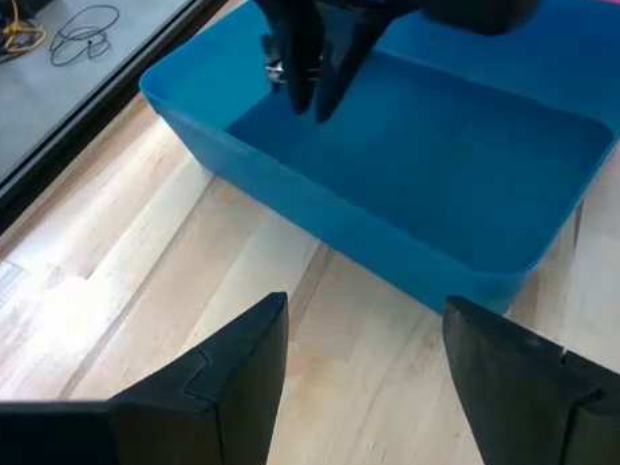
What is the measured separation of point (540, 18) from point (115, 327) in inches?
12.12

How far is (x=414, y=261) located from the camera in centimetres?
18.2

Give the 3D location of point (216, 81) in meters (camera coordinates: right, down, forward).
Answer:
(-0.066, -0.108, 0.312)

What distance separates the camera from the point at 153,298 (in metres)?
0.26

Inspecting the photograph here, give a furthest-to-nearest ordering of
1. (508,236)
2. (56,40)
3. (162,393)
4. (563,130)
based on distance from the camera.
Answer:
(56,40) → (563,130) → (508,236) → (162,393)

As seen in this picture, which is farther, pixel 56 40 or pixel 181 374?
pixel 56 40

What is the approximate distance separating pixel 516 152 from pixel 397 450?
0.19 m

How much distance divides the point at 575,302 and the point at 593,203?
6.5 centimetres

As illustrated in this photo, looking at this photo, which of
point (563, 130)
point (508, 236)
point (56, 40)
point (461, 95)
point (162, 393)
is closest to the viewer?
point (162, 393)

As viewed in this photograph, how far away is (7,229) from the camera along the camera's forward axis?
325mm

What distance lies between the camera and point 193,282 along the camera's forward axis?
0.26 m

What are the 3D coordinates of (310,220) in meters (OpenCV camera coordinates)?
(0.000, -0.007, 0.241)

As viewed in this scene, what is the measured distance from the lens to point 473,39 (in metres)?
0.29

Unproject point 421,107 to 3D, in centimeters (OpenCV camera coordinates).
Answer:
(7.9, -8.8, 30.4)

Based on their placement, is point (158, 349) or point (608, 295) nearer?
point (608, 295)

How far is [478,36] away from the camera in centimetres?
28.4

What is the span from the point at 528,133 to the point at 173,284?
24.0cm

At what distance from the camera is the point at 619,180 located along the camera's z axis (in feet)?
0.78

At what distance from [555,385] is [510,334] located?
1.9cm

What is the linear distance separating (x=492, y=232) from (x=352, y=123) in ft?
0.42

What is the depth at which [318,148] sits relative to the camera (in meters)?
0.30

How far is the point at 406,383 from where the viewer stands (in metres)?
0.20

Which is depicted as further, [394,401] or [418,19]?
[418,19]
